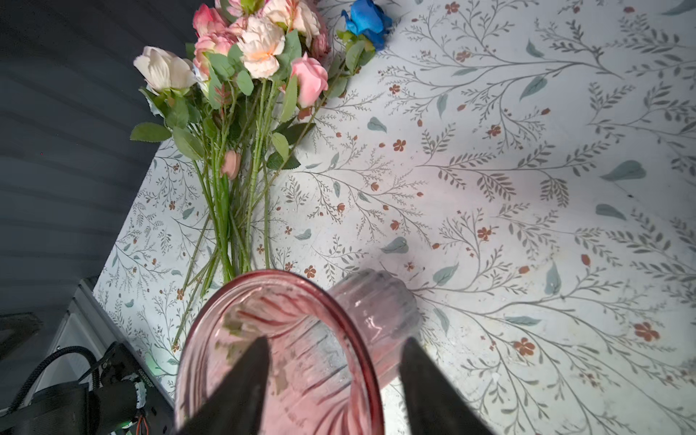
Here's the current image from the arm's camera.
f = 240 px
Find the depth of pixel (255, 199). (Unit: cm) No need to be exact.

Approx. 40 cm

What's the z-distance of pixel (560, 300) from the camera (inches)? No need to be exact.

Approx. 9 in

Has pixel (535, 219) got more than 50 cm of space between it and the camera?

No

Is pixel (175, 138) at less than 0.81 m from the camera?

Yes

